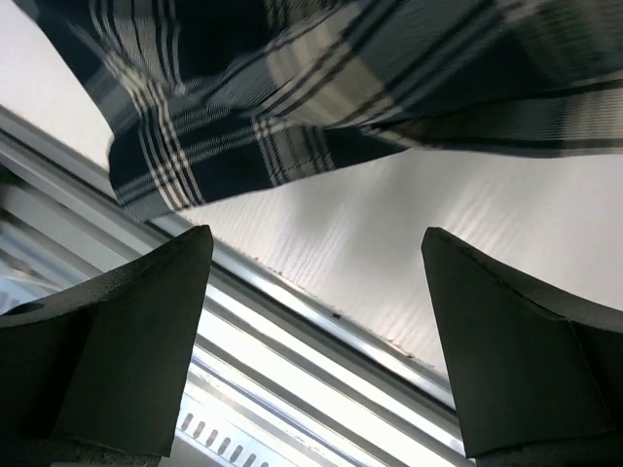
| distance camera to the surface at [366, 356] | 9.4 in |
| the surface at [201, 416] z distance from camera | 10.6 in |
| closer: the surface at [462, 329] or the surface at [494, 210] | the surface at [462, 329] |
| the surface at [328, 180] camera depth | 8.9 in |
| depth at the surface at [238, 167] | 8.4 in |
